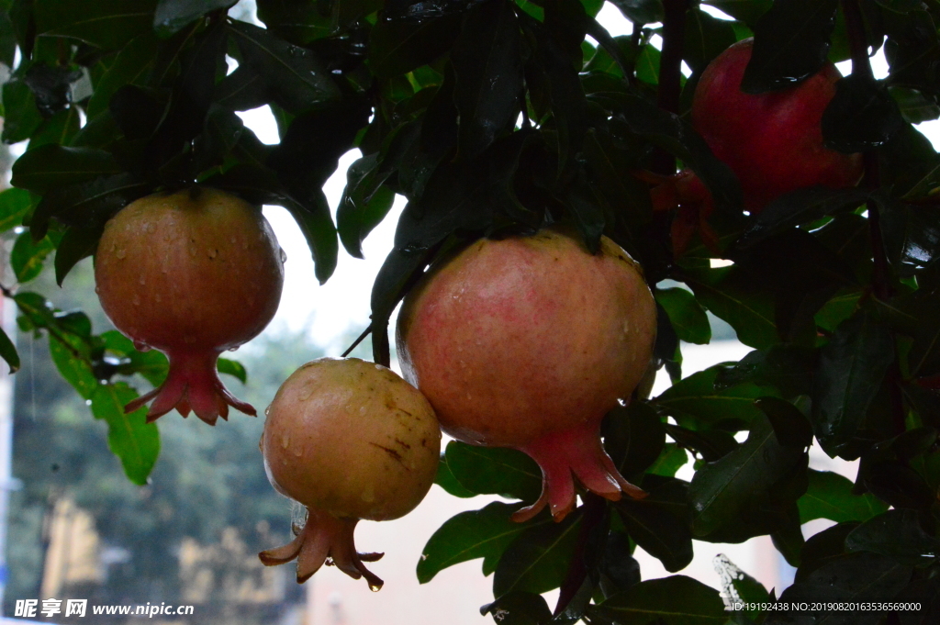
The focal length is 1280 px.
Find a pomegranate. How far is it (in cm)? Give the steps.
Location: (532, 353)
Edge pixels: (473, 243), (617, 497)
Apparent span = √((617 − 473)² + (497 − 243)²) = 292 px
Actual span ≈ 9.4 cm
Distance from the camera = focal length × actual span ÷ apparent span = 1280 × 9.4 ÷ 292 = 41.2 cm
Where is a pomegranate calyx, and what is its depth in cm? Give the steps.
Location: (192, 390)
Edge pixels: (124, 406), (252, 406)
Apparent span = 252 − 124 = 128 px
Actual span ≈ 5.1 cm
Distance from the camera = focal length × actual span ÷ apparent span = 1280 × 5.1 ÷ 128 = 51.0 cm
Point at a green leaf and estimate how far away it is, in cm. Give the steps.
Location: (850, 378)
Edge pixels: (825, 450), (872, 314)
Apparent span = √((872 − 825)² + (450 − 314)²) = 144 px
Actual span ≈ 4.8 cm
Distance from the camera = focal length × actual span ÷ apparent span = 1280 × 4.8 ÷ 144 = 42.7 cm
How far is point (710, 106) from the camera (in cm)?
49.3
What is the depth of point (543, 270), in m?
0.408
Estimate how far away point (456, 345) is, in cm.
40.9
